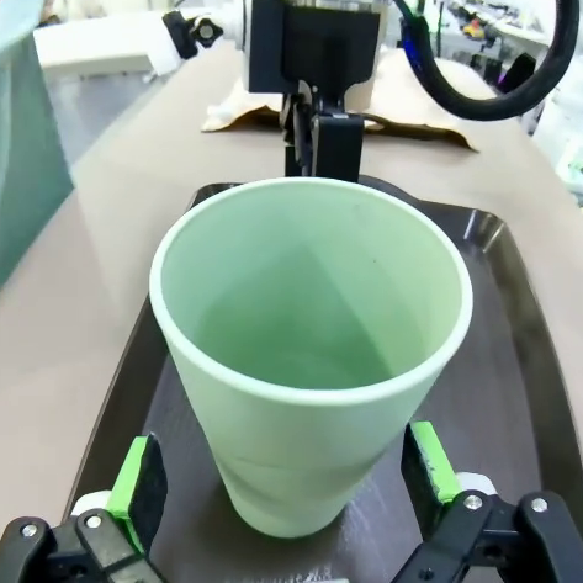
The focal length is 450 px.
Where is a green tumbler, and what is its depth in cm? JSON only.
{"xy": [311, 362], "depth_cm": 19.8}
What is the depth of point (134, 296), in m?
0.337
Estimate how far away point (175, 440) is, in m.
0.250
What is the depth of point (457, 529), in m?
0.080
